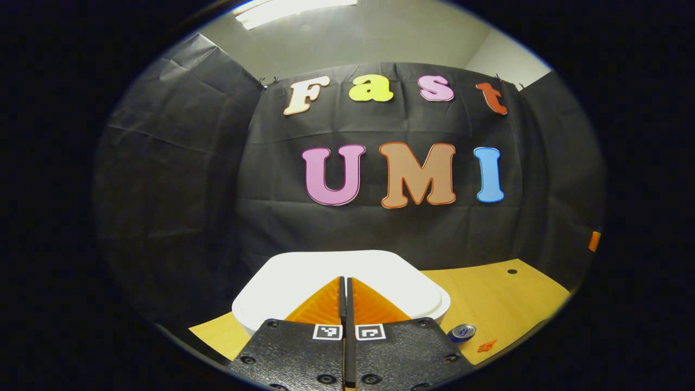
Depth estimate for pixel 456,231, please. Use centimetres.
About 61.7 cm.
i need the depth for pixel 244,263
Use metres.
Estimated at 0.817 m.
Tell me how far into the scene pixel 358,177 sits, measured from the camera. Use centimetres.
Around 70.3 cm.
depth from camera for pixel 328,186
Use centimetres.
I'd estimate 75.3 cm.
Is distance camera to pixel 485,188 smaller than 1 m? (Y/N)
Y.
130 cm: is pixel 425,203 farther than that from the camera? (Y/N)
N.
